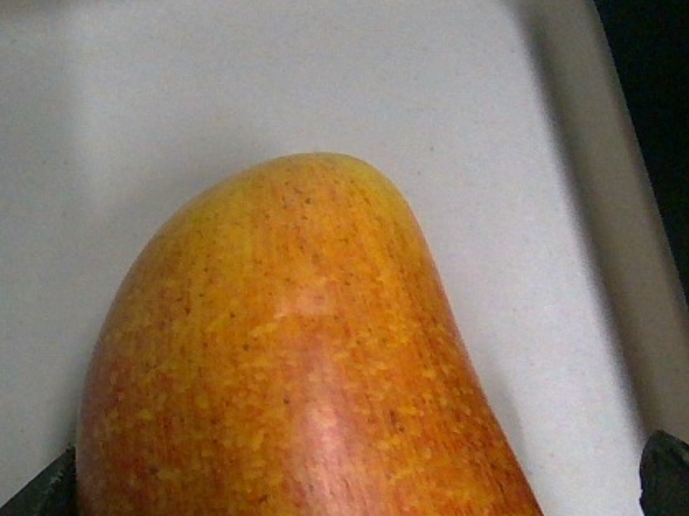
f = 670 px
Relative to the camera, the spot at (625, 119) sits at a depth of thirteen centimetres.
The distance of the spot at (622, 360) from the spot at (625, 119) is about four centimetres.
In this image, the depth of the spot at (618, 83) is roughly thirteen centimetres.
From the viewpoint of this photo, the spot at (376, 197) is nine centimetres away.
The distance from the camera to the spot at (201, 145) comes out to thirteen centimetres.
Checking the spot at (622, 360) against the spot at (233, 213), the farther from the camera turns out to be the spot at (622, 360).
Looking through the camera, the spot at (549, 145) is about fourteen centimetres away.
